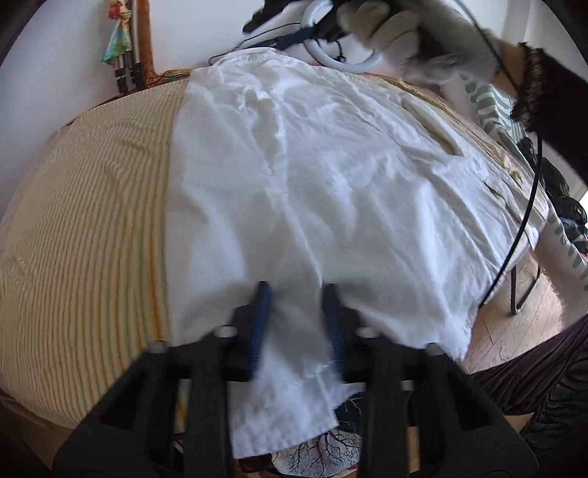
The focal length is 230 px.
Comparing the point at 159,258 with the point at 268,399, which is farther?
the point at 159,258

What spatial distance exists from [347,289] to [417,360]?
2.49 inches

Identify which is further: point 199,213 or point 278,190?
point 278,190

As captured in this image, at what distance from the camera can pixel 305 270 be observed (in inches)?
4.84

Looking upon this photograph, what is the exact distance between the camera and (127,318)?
0.106m

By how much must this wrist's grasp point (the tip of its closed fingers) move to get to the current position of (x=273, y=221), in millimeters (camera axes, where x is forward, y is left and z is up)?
(12, 12, 41)

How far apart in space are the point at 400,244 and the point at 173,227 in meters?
0.155

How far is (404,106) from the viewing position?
324 mm

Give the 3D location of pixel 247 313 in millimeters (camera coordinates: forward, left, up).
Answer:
(89, 19, -34)

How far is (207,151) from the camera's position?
185 millimetres

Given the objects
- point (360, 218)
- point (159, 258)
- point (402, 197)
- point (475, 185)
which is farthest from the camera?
point (475, 185)

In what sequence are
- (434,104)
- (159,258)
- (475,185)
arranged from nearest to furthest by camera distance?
(159,258), (475,185), (434,104)

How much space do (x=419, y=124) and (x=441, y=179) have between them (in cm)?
15.0

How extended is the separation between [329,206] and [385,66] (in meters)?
0.725

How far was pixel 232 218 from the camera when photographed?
14.3 centimetres

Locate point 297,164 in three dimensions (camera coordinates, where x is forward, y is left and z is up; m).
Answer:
(0.189, -0.004, 0.058)

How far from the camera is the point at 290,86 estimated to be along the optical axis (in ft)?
1.033

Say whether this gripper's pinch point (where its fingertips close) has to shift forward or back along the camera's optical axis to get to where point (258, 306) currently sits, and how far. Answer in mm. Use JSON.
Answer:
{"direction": "back", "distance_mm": 38}

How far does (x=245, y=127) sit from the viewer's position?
0.718 ft

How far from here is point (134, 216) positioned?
15.0 centimetres

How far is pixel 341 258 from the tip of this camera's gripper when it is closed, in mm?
35

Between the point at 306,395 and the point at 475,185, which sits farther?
the point at 475,185

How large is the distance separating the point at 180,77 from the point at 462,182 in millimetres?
584

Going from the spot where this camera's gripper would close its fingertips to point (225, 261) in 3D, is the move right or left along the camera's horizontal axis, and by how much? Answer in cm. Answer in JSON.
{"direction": "left", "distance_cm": 3.8}

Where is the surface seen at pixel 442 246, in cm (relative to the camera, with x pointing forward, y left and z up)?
(15.5, -12.2, -1.2)

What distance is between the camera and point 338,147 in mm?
216
